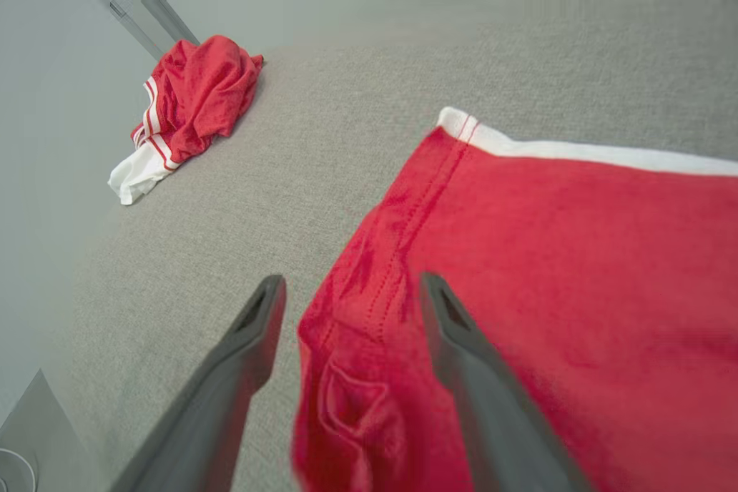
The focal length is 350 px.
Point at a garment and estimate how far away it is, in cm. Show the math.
Location: (200, 84)
Edges: (124, 204), (232, 41)
Apparent span = √((232 - 124)² + (204 - 41)²) = 196 px
Physical span ≈ 22.2 cm
Depth = focal length × physical span / apparent span = 350 × 22.2 / 196 = 39.6 cm
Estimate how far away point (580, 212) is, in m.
0.153
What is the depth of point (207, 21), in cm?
91.6
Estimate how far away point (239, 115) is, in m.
0.373
